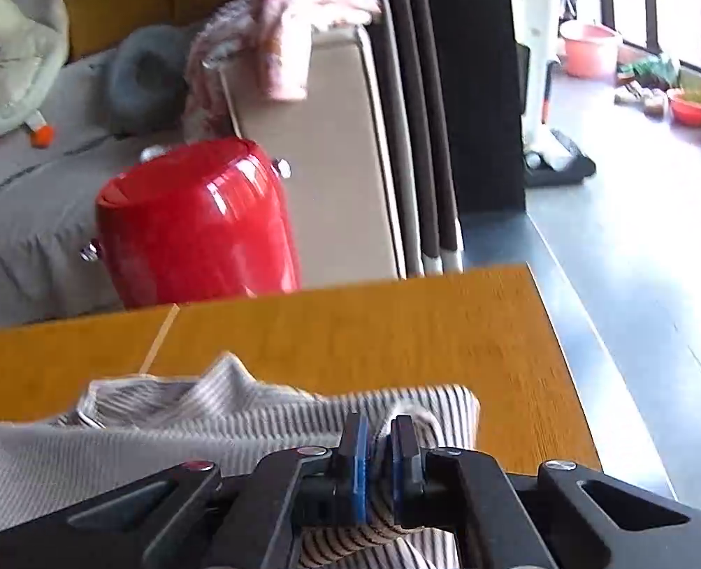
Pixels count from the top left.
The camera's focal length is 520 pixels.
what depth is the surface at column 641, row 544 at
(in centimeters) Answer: 5.4 cm
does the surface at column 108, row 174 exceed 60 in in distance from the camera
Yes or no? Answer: No
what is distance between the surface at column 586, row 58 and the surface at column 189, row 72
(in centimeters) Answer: 287.8 cm
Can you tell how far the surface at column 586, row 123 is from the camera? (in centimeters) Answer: 216.6 cm
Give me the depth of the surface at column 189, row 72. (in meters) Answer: 0.887 m
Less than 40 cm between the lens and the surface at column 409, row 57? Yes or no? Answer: No
